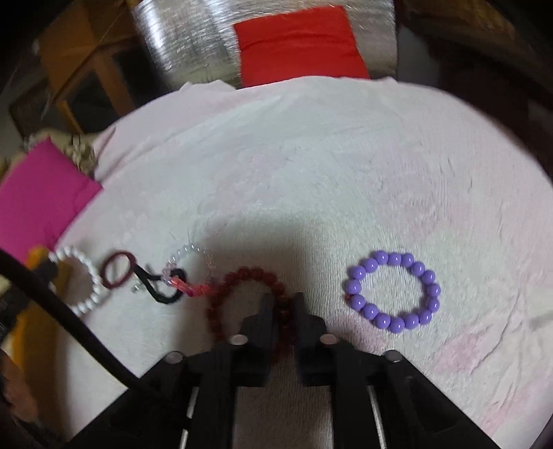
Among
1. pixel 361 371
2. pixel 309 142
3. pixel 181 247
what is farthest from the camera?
pixel 309 142

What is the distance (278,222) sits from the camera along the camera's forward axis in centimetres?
16.5

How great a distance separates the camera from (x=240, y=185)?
0.202 meters

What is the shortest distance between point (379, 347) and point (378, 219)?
91 millimetres

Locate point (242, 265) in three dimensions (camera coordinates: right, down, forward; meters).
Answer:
(-0.027, 0.016, 0.151)

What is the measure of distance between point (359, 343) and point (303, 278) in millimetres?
54

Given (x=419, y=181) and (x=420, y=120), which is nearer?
(x=419, y=181)

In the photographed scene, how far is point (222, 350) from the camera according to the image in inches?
2.80

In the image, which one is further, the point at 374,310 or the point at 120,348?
the point at 120,348

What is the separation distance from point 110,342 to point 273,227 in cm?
19.1

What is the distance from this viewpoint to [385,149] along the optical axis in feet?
0.631

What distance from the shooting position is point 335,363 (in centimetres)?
6.6

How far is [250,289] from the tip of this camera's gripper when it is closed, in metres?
0.024

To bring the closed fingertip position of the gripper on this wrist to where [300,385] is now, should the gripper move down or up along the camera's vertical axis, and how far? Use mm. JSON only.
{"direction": "down", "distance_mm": 42}

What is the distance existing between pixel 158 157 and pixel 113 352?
337 mm

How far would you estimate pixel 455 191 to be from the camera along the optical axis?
0.146m

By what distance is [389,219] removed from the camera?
0.145m

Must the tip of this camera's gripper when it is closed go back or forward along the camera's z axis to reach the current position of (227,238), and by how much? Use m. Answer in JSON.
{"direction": "forward", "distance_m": 0.039}

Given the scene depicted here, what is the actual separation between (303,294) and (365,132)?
0.677ft

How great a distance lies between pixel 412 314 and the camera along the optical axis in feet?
0.331

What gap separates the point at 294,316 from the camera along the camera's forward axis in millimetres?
102

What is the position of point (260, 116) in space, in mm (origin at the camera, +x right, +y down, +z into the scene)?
(-32, -208, 304)

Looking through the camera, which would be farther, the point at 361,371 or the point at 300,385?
the point at 300,385

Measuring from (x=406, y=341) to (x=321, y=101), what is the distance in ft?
1.211

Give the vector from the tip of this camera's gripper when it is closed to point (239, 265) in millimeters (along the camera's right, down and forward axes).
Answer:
(-30, -21, 23)

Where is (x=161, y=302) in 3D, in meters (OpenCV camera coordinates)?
(-0.096, 0.048, 0.150)

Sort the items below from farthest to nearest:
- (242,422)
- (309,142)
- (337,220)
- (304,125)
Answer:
(304,125)
(309,142)
(337,220)
(242,422)
